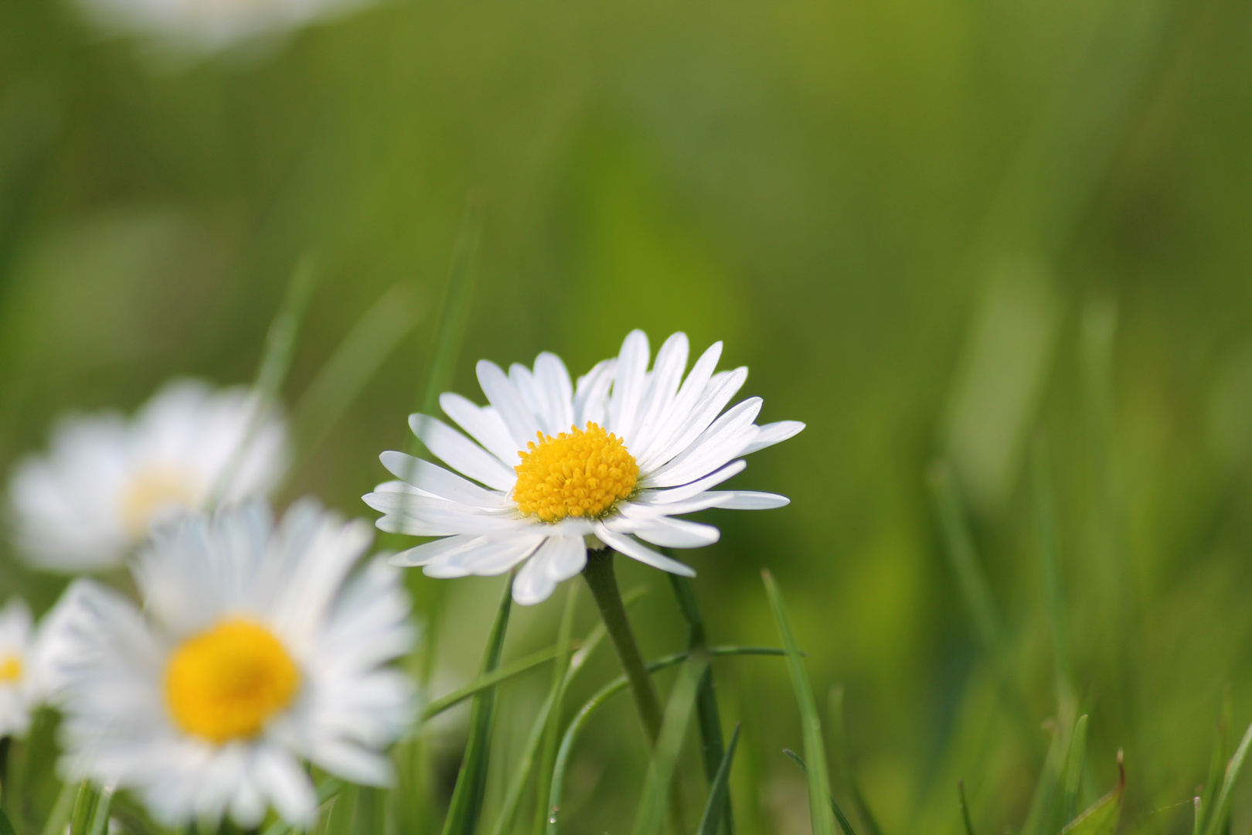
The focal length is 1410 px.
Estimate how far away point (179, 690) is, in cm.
6.8
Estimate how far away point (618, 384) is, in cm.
8.4
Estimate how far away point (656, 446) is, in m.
0.080
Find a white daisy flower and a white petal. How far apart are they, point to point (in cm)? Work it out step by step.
White daisy flower: at (575, 466), depth ~ 7.7 cm
White petal: at (436, 517), depth ~ 7.3 cm
Offset across the image ~ 0.8 cm
Depth offset = 7.7 - 7.3 = 0.4 cm
Distance = sqrt(offset across the image**2 + depth offset**2) = sqrt(0.8**2 + 0.4**2) = 0.9 cm
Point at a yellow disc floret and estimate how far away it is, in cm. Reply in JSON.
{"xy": [229, 681], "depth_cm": 6.7}
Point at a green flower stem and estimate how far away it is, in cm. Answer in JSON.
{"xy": [622, 639], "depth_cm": 7.1}
